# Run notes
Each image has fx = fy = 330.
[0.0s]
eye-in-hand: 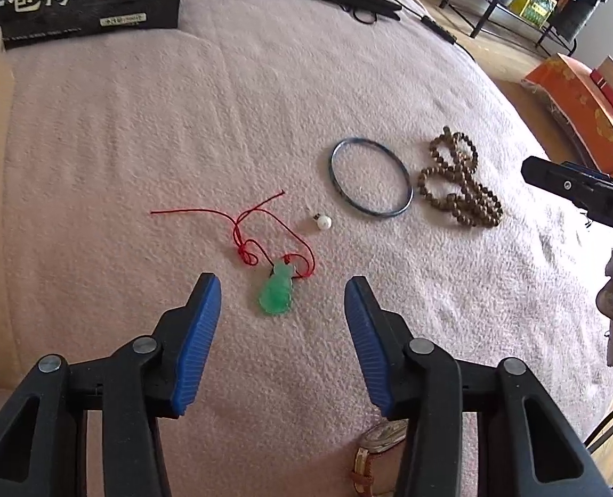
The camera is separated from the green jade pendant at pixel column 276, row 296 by 0.180 meters.
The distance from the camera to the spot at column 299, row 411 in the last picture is 0.161 meters.
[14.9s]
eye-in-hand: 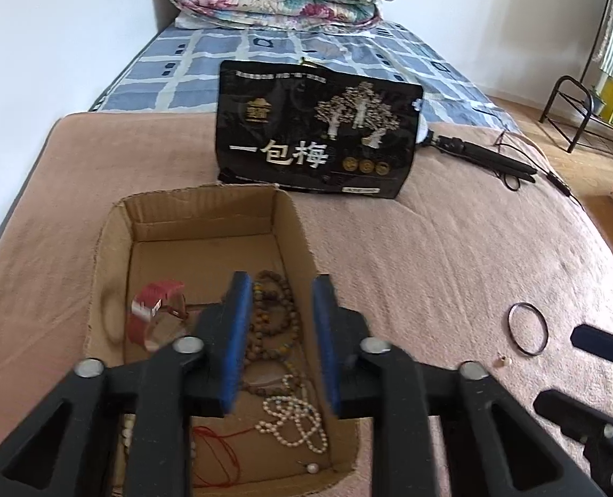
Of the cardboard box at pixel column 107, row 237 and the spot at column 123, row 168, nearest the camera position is the cardboard box at pixel column 107, row 237.
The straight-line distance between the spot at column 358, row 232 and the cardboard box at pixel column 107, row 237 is 0.263 meters.
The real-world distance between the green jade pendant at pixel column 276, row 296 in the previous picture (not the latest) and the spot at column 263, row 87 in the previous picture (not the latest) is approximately 0.173 meters.
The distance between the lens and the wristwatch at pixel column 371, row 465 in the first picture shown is 0.144 meters.
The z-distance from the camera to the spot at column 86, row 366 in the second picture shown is 0.067 meters.
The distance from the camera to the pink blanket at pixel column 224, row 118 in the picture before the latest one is 0.221 meters.
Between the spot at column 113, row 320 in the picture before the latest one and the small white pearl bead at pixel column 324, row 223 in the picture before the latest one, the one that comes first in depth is the spot at column 113, row 320 in the picture before the latest one.
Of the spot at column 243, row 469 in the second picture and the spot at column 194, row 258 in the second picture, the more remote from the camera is the spot at column 194, row 258 in the second picture.
